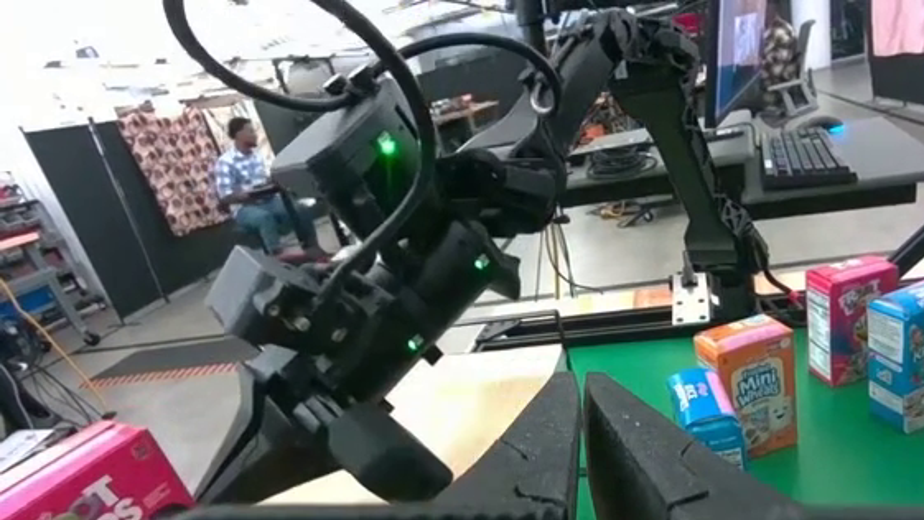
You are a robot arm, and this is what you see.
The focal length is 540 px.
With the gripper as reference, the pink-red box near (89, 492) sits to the left.
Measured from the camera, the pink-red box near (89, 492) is 22.5 centimeters away.
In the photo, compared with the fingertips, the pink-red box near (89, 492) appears lower.
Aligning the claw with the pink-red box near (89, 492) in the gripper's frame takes 19.9 centimeters left and 9.8 centimeters down.
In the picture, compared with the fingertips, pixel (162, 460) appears lower.
